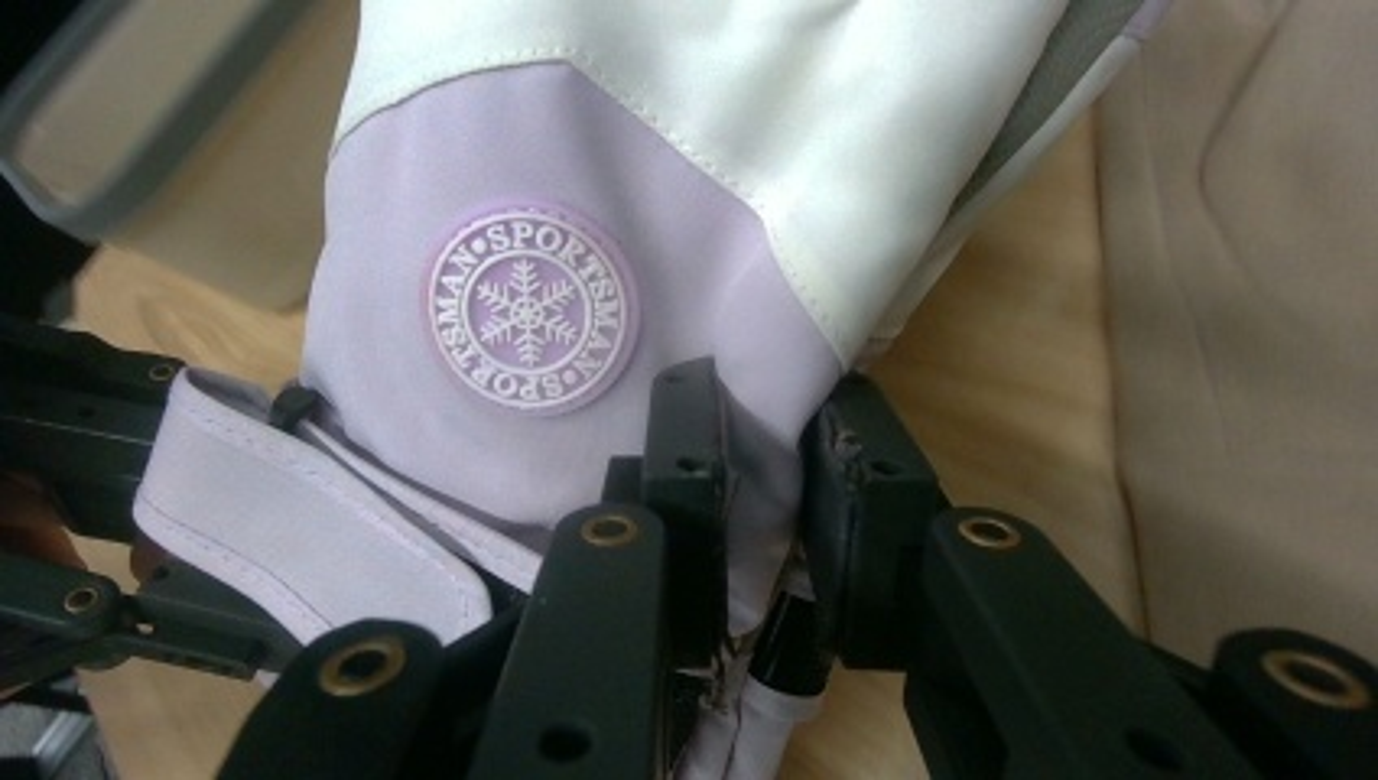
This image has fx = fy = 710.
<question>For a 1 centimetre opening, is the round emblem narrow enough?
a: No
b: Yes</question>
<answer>a</answer>
